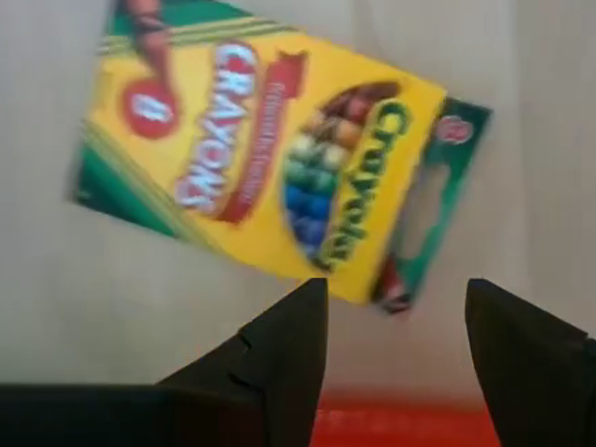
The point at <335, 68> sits 0.127 m from the camera.
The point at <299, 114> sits 0.130 m from the camera.
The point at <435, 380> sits 0.152 m from the camera.
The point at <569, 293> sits 0.140 m from the camera.
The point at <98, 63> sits 0.148 m from the camera.
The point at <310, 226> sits 0.137 m from the camera.
